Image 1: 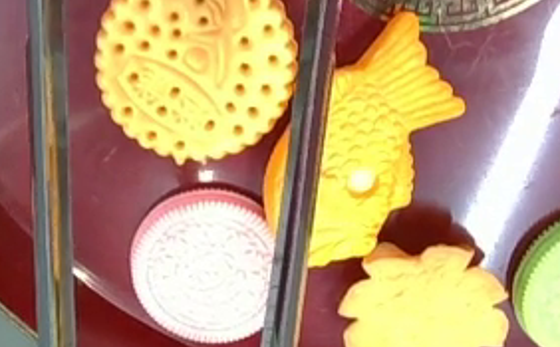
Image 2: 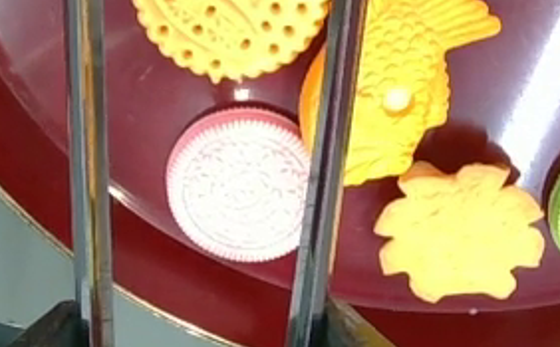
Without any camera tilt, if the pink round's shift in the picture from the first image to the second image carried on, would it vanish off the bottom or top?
top
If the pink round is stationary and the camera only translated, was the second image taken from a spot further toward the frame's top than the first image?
no
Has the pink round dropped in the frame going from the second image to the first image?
yes
